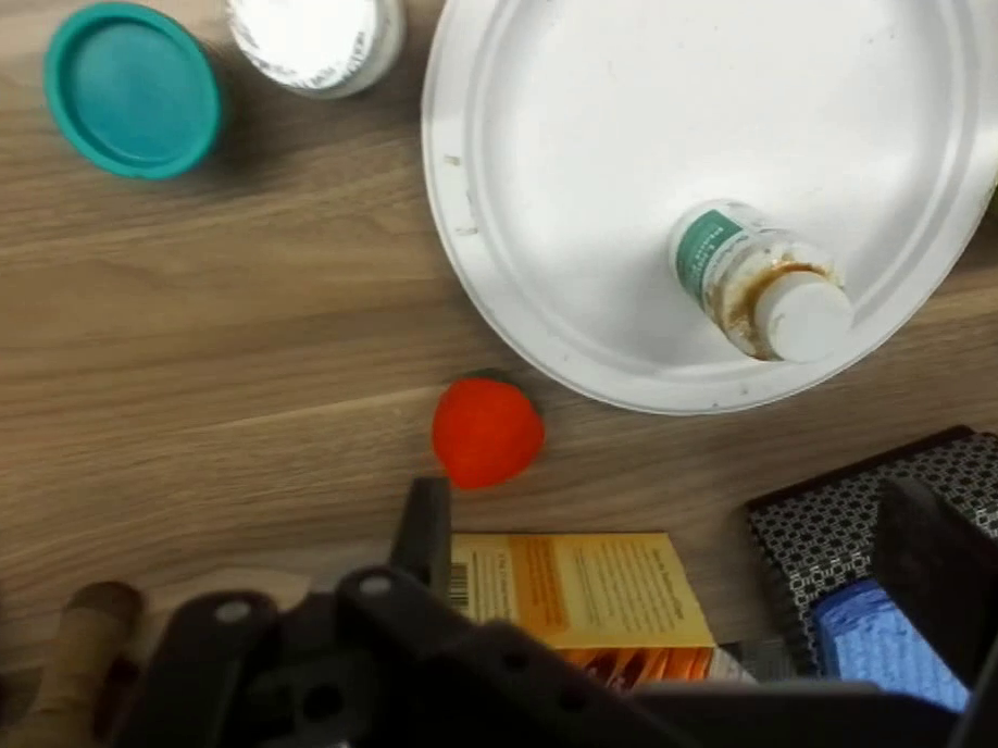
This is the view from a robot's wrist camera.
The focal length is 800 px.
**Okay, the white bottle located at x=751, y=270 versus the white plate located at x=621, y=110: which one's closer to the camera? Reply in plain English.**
Between the white bottle located at x=751, y=270 and the white plate located at x=621, y=110, the lens is nearest to the white bottle.

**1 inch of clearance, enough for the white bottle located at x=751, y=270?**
no

